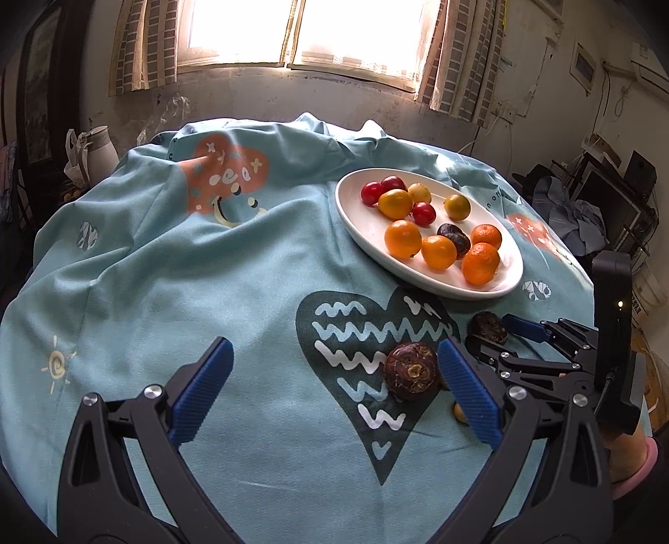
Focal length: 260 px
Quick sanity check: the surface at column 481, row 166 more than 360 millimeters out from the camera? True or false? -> true
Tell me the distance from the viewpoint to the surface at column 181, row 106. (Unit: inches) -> 28.9 inches
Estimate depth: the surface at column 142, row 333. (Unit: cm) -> 15.2 centimeters
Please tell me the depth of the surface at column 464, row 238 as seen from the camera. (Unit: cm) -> 27.2 centimeters
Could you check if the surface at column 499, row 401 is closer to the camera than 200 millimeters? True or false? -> true
